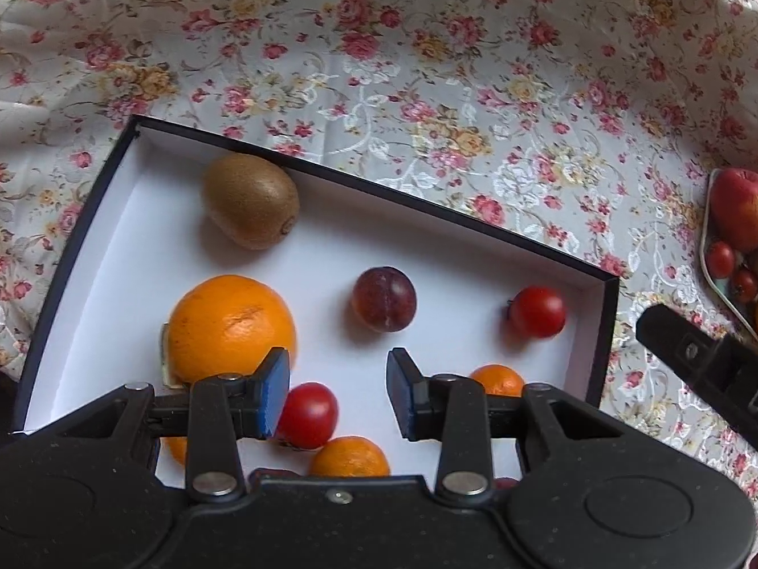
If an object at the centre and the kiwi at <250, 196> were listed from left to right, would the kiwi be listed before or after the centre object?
before
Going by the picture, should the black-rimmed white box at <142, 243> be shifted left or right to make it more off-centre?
left
